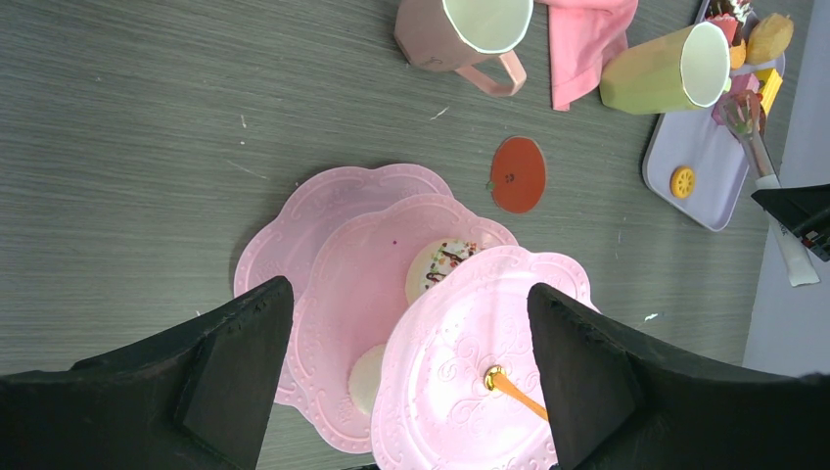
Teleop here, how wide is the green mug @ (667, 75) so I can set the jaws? 3.1 inches
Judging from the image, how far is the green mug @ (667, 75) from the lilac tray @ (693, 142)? 9.1 inches
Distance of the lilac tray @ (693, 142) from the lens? 23.8 inches
